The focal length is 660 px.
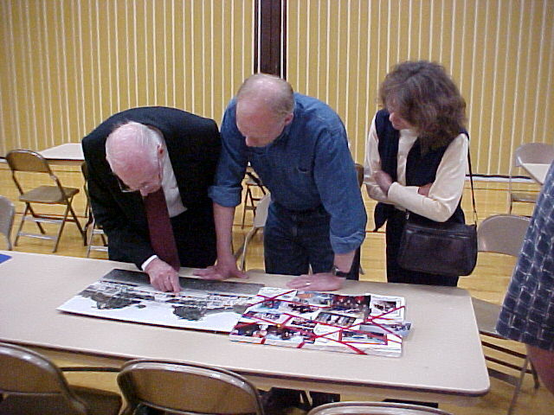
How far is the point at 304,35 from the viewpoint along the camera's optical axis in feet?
25.1

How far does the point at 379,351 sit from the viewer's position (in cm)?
174

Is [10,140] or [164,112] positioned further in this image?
[10,140]

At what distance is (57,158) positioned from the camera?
521 cm

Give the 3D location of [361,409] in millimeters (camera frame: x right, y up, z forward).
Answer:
(180, -432, 1406)

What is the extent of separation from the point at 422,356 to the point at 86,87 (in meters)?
7.41

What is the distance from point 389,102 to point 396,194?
1.07 ft

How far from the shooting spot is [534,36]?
7133 mm

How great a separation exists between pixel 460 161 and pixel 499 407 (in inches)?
49.0

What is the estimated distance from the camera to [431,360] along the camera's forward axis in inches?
67.0

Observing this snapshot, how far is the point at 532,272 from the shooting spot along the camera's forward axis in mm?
1355

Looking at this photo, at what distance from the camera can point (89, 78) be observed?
27.2 feet

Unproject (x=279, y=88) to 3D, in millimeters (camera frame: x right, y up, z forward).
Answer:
(7, 363, 2008)

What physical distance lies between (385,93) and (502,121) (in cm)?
551

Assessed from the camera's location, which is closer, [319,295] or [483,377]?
[483,377]

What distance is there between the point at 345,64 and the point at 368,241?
2.87 m

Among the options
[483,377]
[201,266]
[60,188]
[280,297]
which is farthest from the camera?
[60,188]

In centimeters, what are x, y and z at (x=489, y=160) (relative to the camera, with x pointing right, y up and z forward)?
(242, 54, 749)

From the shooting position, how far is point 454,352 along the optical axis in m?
1.75

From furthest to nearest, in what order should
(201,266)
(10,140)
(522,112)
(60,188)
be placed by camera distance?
(10,140)
(522,112)
(60,188)
(201,266)

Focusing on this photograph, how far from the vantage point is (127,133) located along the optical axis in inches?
81.4

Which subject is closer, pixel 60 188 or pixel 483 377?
pixel 483 377

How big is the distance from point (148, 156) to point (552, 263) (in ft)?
4.13
